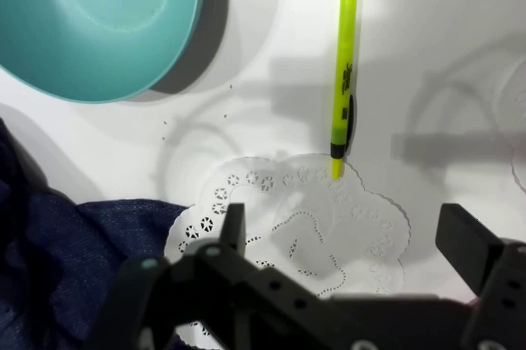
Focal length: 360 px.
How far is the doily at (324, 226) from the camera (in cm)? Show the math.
True size: about 21.1 cm
Edge pixels: (198, 195), (406, 246)
Size in the image = sqrt((406 - 198)^2 + (246 - 195)^2) = 214 px
Distance = focal length * true size / size in the image = 360 * 21.1 / 214 = 35.5 cm
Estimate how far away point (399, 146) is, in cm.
31.1
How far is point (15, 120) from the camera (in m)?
0.327
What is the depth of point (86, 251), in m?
0.358
